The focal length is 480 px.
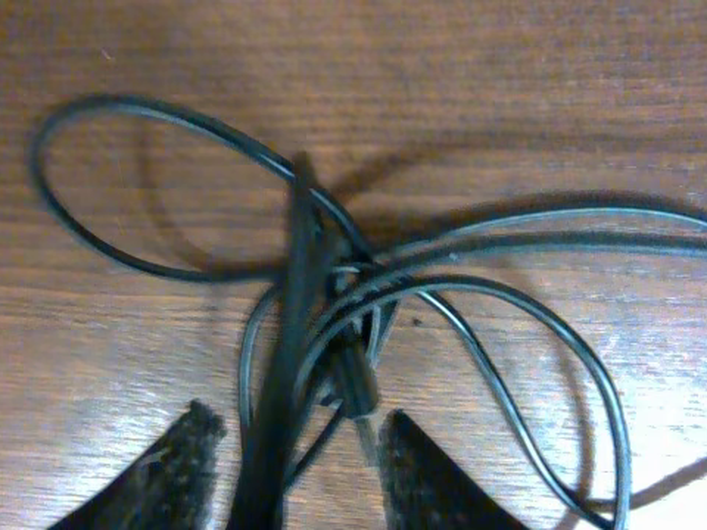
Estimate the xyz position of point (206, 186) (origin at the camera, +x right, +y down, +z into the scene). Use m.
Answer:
(-0.039, -0.021, 0.125)

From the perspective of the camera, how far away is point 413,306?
13.1 cm

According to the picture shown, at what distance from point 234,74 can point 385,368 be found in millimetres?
88

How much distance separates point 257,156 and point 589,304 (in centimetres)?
9.4

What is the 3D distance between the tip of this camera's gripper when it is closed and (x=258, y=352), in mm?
44

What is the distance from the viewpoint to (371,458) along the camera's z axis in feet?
0.46

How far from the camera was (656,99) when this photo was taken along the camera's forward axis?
119 mm

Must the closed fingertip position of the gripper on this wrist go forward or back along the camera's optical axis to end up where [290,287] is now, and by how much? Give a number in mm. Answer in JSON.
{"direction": "forward", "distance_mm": 30}

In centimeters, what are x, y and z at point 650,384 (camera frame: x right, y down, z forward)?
(7.9, 3.2, 13.5)

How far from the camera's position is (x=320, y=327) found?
0.389ft

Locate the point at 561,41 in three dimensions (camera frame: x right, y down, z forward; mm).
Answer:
(48, -52, 116)

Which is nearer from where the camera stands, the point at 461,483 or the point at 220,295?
the point at 461,483

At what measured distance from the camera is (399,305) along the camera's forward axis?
0.430 feet

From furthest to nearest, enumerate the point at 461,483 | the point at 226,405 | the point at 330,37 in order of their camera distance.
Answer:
the point at 226,405
the point at 330,37
the point at 461,483

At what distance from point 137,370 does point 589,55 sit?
0.14 m

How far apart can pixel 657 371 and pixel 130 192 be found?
149mm

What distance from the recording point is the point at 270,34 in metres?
0.12

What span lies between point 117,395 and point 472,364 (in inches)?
4.12

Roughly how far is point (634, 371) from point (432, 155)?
7.9 cm

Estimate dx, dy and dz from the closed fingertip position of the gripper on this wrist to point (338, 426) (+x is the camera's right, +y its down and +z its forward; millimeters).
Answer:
(6, 13, 43)

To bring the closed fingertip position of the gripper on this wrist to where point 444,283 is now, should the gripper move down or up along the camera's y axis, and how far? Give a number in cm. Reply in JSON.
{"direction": "up", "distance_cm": 2.9}

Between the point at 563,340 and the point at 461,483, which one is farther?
the point at 563,340

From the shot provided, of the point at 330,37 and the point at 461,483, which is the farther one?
the point at 330,37

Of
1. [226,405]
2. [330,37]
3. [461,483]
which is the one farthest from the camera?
[226,405]

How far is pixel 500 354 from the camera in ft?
0.44

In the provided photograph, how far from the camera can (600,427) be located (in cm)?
13.8

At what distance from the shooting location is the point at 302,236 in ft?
0.40
